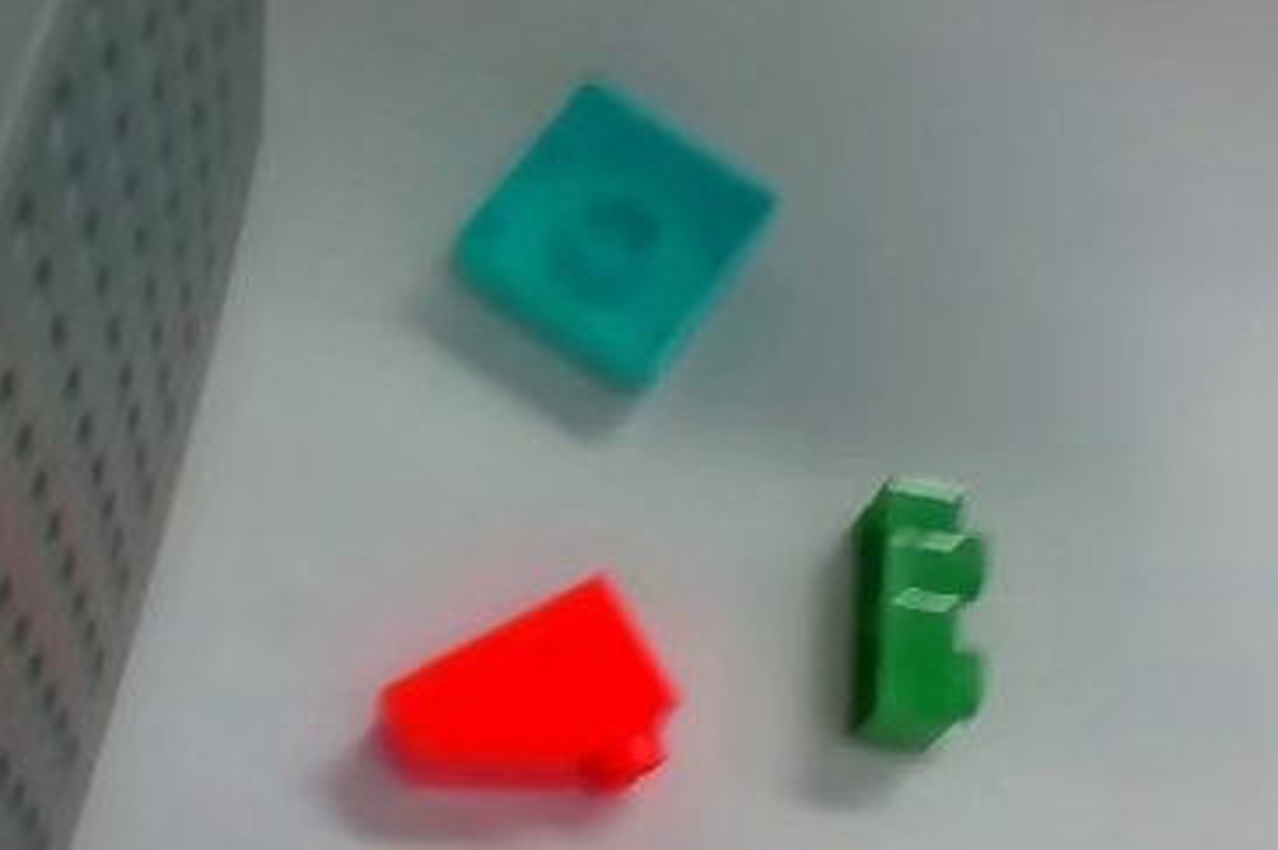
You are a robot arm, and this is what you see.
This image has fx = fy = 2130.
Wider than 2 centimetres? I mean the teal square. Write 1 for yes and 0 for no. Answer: 1
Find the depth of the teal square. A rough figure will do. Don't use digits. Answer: Twenty-eight centimetres
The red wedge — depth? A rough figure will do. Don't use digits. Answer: Twenty-six centimetres
